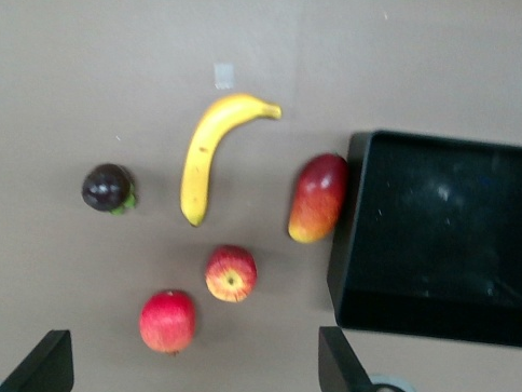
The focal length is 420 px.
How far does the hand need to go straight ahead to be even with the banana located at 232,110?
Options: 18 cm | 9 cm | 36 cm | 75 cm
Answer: 36 cm
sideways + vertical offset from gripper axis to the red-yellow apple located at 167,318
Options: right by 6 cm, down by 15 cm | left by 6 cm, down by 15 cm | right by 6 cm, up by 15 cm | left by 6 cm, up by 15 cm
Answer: left by 6 cm, down by 15 cm
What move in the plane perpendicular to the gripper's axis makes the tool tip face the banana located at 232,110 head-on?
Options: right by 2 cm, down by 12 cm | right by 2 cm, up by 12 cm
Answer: right by 2 cm, up by 12 cm
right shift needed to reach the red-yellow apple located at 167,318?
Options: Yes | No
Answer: No
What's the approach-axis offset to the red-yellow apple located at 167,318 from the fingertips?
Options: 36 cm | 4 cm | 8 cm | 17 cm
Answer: 36 cm
